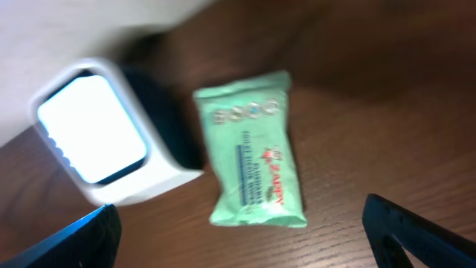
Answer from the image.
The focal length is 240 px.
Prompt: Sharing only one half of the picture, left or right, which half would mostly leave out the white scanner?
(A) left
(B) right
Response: B

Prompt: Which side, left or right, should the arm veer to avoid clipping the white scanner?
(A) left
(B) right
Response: B

